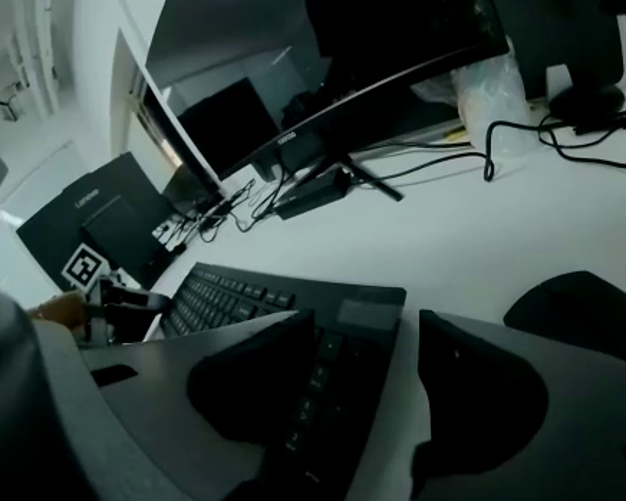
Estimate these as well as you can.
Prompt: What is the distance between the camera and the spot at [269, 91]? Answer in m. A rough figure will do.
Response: That's 0.26 m.

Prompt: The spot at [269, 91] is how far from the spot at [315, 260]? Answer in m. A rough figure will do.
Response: Just about 0.25 m.

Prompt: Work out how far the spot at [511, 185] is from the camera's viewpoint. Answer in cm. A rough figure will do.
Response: 13 cm, roughly.

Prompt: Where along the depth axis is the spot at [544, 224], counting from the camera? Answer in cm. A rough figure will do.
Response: 10 cm or so.

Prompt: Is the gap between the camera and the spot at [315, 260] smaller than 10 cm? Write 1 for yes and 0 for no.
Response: 0

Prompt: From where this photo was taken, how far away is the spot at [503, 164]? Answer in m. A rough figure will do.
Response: I'd say 0.15 m.

